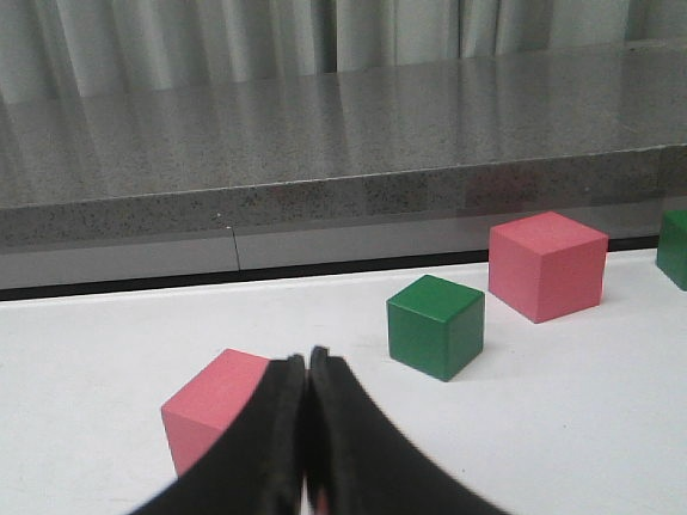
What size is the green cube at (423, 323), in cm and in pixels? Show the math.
Physical span ≈ 7.0 cm
Endpoints: (388, 312), (481, 341)
Apparent span = √((481 - 388)² + (341 - 312)²) = 97 px
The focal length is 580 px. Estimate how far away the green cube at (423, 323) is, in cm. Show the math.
Distance = focal length × physical span / apparent span = 580 × 7.0 / 97 = 41.9 cm
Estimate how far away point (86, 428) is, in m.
0.399
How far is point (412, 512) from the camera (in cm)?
6.7
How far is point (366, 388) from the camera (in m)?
0.407
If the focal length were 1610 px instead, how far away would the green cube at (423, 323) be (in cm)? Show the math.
Distance = focal length × physical span / apparent span = 1610 × 7.0 / 97 = 116.2 cm
